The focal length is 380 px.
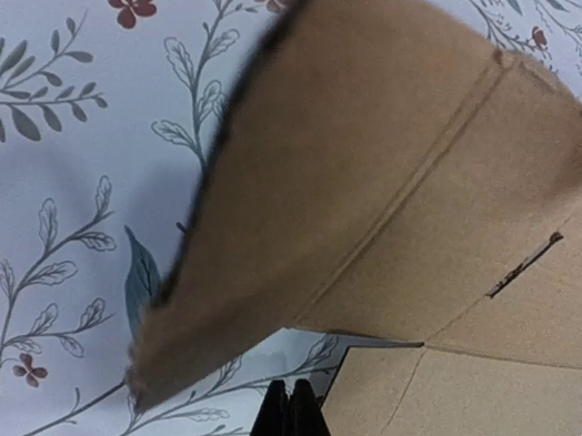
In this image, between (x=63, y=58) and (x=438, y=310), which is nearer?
(x=63, y=58)

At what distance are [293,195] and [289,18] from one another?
60 millimetres

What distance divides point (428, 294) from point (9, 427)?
0.505 ft

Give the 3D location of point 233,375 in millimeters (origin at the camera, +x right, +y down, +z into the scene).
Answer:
(-18, 51, 115)

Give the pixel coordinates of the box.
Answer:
(382, 163)

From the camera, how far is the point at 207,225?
0.109m

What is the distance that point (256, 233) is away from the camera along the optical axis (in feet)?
0.344

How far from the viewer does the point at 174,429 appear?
0.111m

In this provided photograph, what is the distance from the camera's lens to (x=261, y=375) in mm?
117

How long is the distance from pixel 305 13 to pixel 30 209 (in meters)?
0.108

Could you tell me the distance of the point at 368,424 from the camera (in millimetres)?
125

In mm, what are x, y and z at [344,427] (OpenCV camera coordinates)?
(20, 76, 123)

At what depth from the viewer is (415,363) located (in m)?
0.126

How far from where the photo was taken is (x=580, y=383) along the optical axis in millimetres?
158

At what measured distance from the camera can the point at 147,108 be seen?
0.339 feet

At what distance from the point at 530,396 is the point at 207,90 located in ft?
0.637
